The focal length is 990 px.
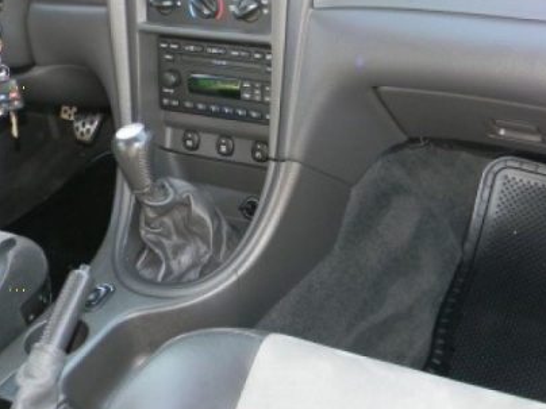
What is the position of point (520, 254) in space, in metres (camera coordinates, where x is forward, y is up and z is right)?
(2.38, -0.12, 0.60)

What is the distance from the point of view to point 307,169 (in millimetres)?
2112

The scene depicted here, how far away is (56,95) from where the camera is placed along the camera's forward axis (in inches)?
101

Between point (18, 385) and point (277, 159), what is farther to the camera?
point (277, 159)

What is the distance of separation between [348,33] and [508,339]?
82 centimetres

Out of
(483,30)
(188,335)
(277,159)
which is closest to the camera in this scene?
(188,335)

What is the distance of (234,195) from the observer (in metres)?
2.32

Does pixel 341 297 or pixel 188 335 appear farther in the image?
pixel 341 297

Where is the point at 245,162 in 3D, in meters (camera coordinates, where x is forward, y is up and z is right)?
(2.23, 0.09, -0.06)

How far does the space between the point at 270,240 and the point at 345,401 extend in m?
0.80

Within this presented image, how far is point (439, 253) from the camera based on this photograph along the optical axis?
95.2 inches

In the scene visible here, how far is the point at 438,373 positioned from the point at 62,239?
1.07m

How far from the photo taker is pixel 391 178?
7.93ft

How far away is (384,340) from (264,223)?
1.45 feet

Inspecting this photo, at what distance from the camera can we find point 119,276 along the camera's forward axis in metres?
2.08

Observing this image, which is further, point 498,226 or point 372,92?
point 498,226

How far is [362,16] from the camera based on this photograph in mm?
1911

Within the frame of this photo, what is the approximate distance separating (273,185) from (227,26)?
1.14 feet

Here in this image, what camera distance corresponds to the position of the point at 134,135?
194 centimetres

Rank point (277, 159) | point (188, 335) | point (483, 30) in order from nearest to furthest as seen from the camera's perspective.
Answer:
point (188, 335), point (483, 30), point (277, 159)

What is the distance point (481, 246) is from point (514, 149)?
14.7 inches

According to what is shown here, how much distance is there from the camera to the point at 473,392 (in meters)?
1.31

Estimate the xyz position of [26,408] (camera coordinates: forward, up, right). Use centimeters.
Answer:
(152, -31, -38)
